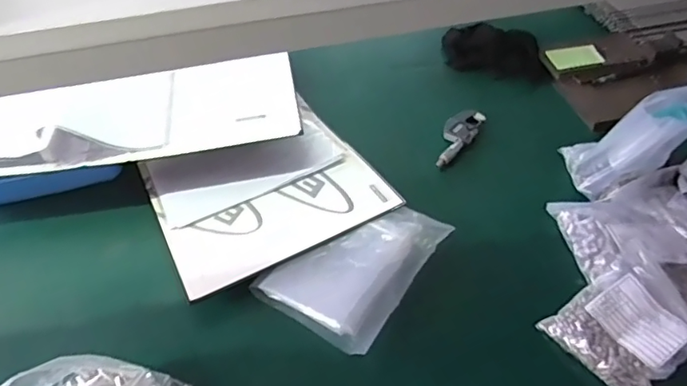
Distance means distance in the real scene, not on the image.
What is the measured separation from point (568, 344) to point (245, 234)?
0.45m

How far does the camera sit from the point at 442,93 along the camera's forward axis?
1.08 meters

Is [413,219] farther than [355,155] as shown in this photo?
No

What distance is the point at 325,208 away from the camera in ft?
2.75

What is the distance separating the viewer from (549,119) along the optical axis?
101.7 cm

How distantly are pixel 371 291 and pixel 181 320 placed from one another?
263 mm

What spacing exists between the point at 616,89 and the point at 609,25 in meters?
0.32

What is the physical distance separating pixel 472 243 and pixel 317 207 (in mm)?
239

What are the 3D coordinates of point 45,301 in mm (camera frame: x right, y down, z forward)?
(-446, 160, 792)

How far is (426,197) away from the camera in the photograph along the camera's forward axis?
0.90 meters

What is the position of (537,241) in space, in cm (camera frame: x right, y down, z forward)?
(28.6, 6.9, 82.4)

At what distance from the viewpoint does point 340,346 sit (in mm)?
704

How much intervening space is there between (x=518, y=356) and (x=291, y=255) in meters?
0.33

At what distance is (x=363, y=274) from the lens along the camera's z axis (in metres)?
0.75

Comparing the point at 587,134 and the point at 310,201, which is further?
the point at 587,134

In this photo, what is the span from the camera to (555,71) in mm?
1088

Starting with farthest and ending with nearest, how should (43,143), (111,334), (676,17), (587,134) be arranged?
(676,17)
(587,134)
(43,143)
(111,334)

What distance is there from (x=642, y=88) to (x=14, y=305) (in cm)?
113.1

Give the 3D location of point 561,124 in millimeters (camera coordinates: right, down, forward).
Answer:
(400, -128, 1006)

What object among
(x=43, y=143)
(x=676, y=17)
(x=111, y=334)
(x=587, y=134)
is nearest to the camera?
(x=111, y=334)

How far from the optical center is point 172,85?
3.229 feet

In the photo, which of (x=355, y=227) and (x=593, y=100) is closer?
(x=355, y=227)

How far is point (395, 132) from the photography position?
997 millimetres
